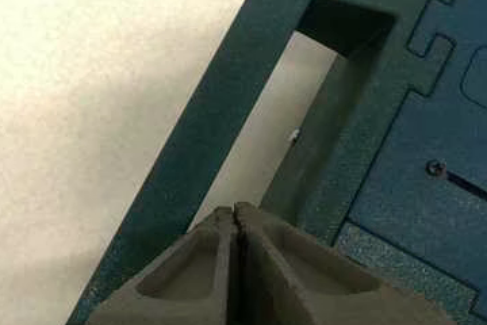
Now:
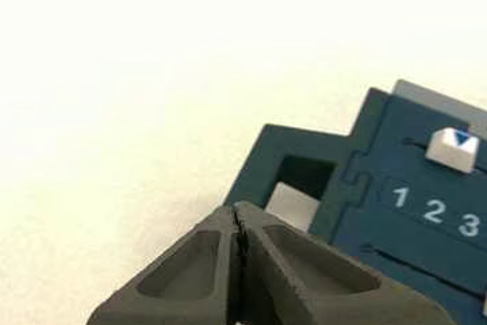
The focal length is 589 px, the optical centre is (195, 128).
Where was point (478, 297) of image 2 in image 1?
out of view
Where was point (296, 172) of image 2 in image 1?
[325, 21]
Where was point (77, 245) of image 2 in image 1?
out of view
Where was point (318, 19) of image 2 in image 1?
out of view
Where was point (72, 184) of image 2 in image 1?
out of view
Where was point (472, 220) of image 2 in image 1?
out of view
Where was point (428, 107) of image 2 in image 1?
out of view
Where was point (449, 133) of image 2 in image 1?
out of view
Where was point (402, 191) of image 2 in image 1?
out of view
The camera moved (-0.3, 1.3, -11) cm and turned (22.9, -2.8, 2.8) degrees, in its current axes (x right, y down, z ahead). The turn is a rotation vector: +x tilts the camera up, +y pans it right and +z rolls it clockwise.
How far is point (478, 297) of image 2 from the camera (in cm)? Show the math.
In image 1: out of view, so can't triangulate
Depth by eye ≈ 22.6 cm
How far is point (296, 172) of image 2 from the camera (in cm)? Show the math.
In image 1: (325, 21)
Lens distortion: small
With the camera's turn undone = (325, 21) rotated by (-22.9, 2.8, -2.8) degrees = (357, 253)
Parallax in y = 253 - 172 = 81 px
Pixels from centre = 253 - 128 = 125 px
Depth = (focal length * move down - pixels from centre * move ahead) / parallax = (589 * 1.3 - 125 * (-11)) / 81 = (765.7 - (-1375)) / 81 = 2140.7 / 81 = 26.4 cm
